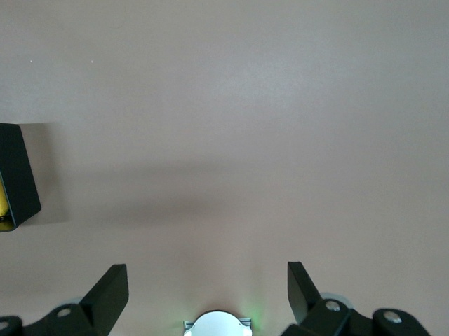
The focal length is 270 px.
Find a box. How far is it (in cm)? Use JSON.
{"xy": [15, 175], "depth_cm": 60.6}
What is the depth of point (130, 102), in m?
0.649
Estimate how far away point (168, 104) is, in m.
0.649
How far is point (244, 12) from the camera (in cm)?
61.0
